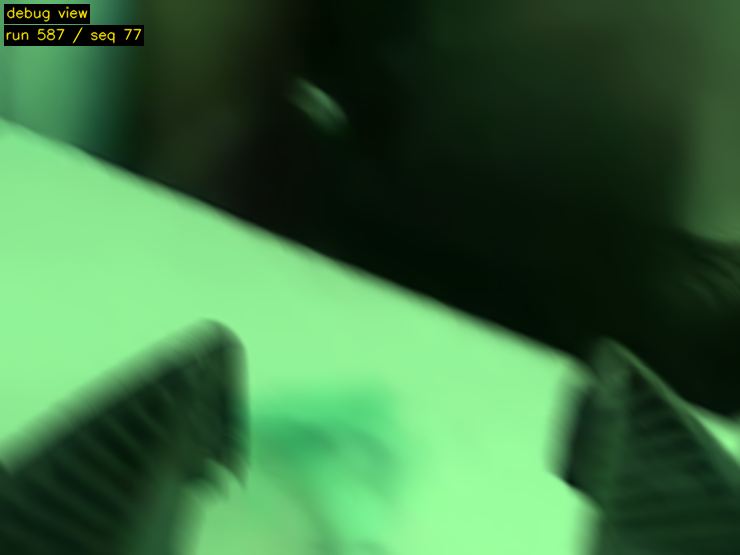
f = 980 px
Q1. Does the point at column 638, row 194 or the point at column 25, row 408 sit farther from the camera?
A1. point at column 638, row 194

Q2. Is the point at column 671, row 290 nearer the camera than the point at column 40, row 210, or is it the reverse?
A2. point at column 40, row 210

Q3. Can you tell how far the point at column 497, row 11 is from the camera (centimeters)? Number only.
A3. 73.5

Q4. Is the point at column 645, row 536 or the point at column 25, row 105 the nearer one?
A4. point at column 645, row 536

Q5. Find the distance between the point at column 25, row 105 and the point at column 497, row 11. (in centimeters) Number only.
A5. 68.1

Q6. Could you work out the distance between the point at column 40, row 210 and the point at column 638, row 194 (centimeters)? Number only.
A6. 46.8

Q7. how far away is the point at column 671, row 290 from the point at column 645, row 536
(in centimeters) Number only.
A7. 77.2

